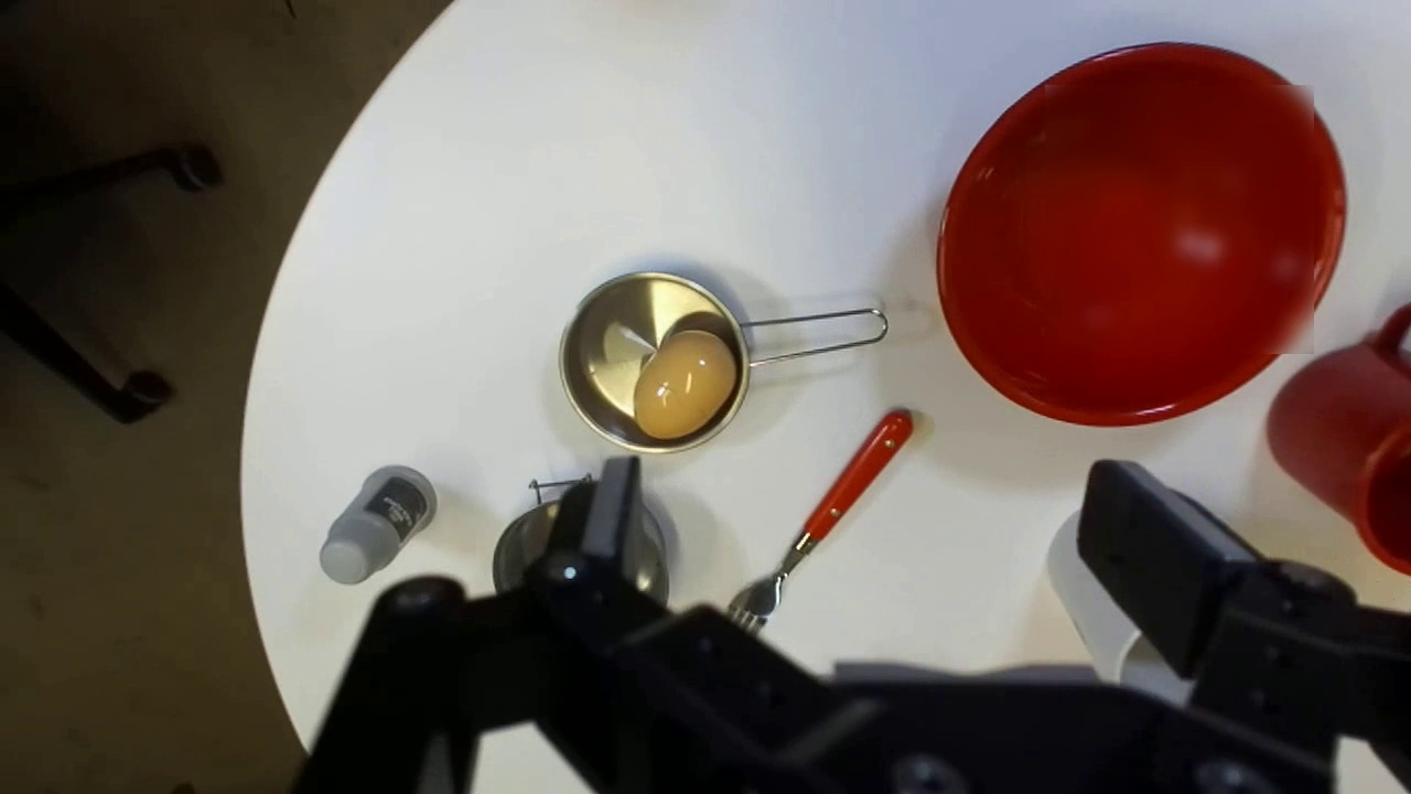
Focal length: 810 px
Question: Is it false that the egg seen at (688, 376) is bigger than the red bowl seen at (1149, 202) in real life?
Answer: yes

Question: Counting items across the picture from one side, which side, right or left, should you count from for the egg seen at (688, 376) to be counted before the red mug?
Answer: left

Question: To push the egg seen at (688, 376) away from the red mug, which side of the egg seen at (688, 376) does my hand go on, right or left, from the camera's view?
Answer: right

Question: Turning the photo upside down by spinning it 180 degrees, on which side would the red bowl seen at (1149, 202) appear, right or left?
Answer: left

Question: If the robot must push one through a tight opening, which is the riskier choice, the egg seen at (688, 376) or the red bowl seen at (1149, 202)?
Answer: the red bowl

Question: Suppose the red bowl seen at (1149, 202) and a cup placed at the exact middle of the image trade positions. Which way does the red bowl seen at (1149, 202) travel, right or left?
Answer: left

